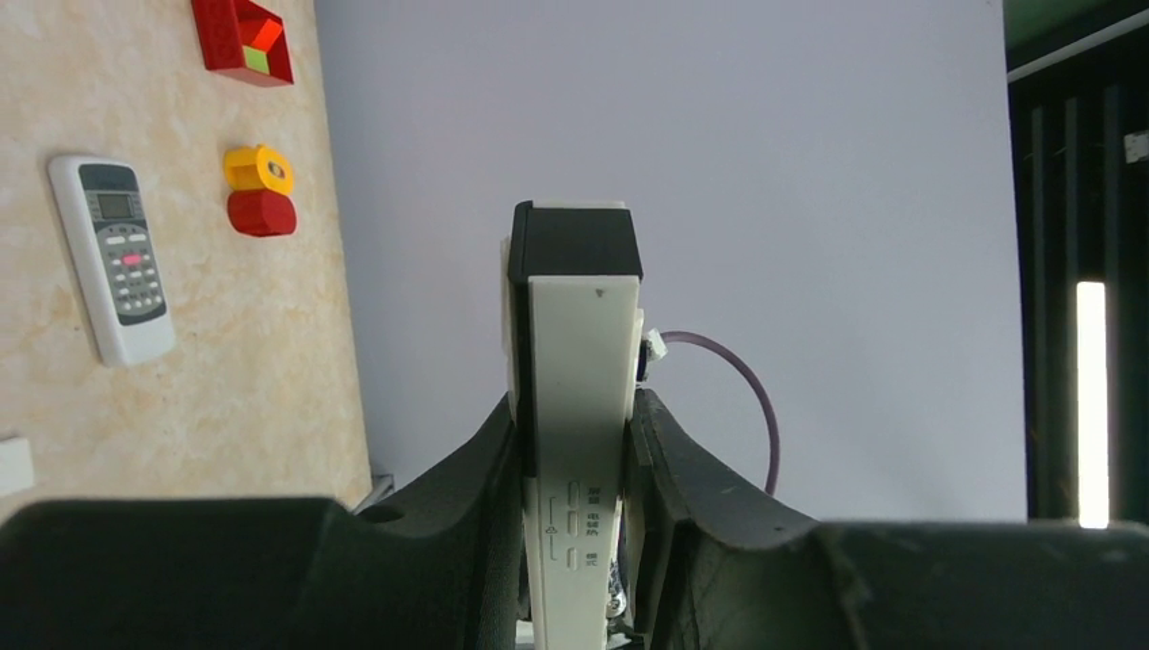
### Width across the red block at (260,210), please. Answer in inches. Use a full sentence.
Side to side, the width of the red block at (260,210) is about 1.7 inches.

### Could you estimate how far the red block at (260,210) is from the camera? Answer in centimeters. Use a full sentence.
From where the picture was taken, the red block at (260,210) is about 52.4 centimeters away.

